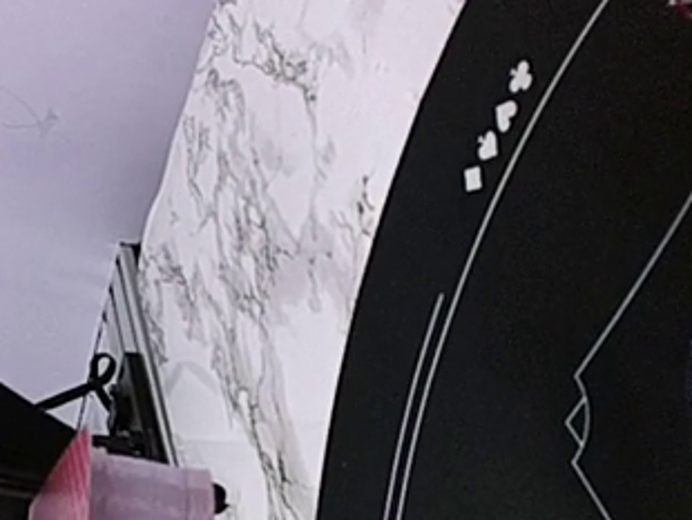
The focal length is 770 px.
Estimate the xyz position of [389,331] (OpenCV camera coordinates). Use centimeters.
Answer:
(1.4, 2.3, 25.0)

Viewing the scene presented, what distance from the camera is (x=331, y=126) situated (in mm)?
310

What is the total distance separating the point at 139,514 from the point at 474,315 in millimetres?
142

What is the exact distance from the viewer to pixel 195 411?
412 millimetres

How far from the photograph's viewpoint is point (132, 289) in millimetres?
577

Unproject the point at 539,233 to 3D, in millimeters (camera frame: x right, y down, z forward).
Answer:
(49, -7, 193)

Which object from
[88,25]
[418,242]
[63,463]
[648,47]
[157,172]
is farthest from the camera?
[157,172]

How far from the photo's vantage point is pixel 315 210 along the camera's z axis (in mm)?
312

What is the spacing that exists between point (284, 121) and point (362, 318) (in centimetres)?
12.5

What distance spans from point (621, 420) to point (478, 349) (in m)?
0.06

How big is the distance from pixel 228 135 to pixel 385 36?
0.526 ft

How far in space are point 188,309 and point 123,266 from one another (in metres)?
0.18

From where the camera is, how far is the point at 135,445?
48.1 centimetres

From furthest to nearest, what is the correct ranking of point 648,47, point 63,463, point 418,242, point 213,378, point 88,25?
point 88,25, point 213,378, point 418,242, point 648,47, point 63,463

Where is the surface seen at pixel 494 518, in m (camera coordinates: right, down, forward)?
(0.040, 0.067, 0.192)

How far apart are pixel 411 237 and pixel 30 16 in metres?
0.38

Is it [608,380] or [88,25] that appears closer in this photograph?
[608,380]

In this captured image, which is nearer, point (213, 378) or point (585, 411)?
point (585, 411)

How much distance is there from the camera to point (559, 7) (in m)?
0.19

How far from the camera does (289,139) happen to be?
344mm

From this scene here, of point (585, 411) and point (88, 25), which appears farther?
point (88, 25)

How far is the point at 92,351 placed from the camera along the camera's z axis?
2.259 ft

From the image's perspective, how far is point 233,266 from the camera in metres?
0.39
